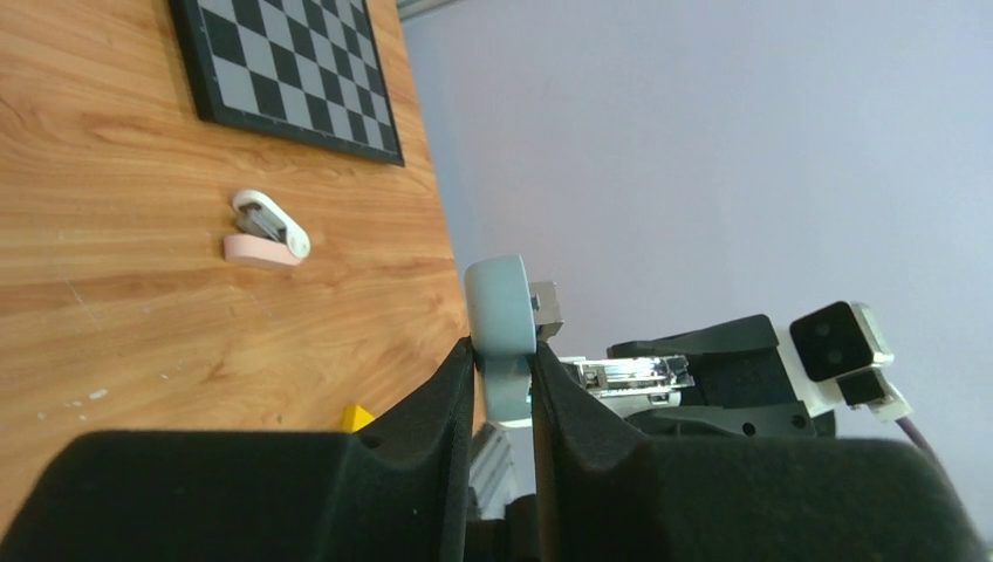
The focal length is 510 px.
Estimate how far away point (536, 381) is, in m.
0.111
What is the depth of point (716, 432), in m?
0.255
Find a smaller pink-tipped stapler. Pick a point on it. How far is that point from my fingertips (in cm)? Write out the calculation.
Where the fingertips would meet: pixel (503, 349), depth: about 14.9 cm
Smaller pink-tipped stapler: pixel (271, 246), depth: about 37.4 cm
Forward = object depth - fingertip depth = 37.4 - 14.9 = 22.5 cm
Right of the fingertips: about -17.3 cm
Down from the fingertips: about -4.8 cm
Distance = sqrt(forward^2 + right^2 + down^2) = sqrt(22.5^2 + (-17.3)^2 + (-4.8)^2) = 28.8 cm
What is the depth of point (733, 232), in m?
0.766
